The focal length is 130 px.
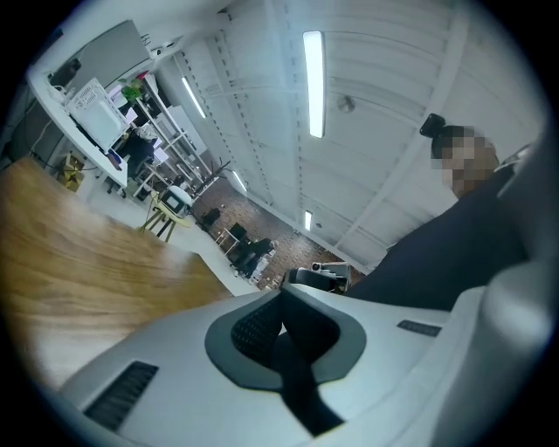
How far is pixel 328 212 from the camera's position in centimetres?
351.4

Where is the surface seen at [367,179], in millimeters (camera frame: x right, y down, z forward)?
(1465, -732, 1946)

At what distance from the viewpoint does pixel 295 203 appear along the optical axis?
4139 mm

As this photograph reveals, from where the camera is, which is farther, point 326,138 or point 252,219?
point 252,219

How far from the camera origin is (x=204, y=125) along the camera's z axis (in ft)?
11.42

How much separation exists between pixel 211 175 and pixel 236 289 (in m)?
2.51

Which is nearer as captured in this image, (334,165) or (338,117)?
(338,117)

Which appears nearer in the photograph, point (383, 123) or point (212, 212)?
point (383, 123)

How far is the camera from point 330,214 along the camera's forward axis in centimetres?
350.9

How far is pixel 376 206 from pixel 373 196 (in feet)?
0.61

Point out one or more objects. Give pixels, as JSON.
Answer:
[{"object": "tabletop", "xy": [79, 262]}]

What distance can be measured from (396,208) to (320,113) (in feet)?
6.70

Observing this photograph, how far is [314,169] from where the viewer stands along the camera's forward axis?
2.63 meters

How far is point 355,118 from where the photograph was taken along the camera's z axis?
1.31 metres

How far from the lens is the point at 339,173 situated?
7.440 ft

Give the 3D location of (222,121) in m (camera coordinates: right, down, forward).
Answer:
(-1.676, -2.894, 3.058)

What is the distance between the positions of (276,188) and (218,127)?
9.045 ft

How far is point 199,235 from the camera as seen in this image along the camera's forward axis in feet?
13.38
